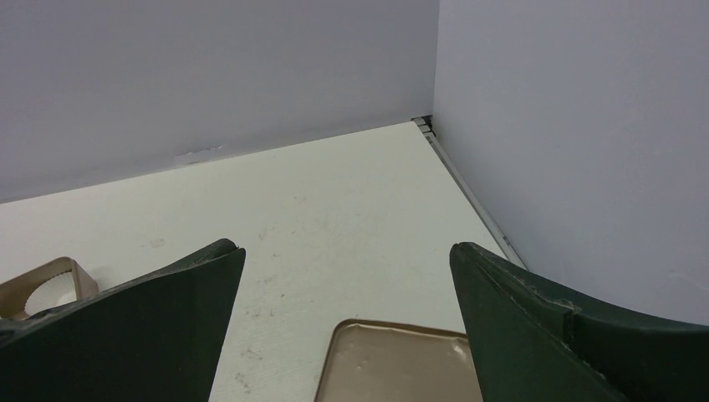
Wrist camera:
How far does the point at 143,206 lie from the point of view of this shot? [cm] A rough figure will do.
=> 66
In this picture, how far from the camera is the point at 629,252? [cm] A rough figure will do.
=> 36
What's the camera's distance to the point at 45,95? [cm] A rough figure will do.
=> 63
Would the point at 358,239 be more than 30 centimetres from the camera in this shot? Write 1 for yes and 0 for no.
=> 1
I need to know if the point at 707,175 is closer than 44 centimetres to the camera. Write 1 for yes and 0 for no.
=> 1
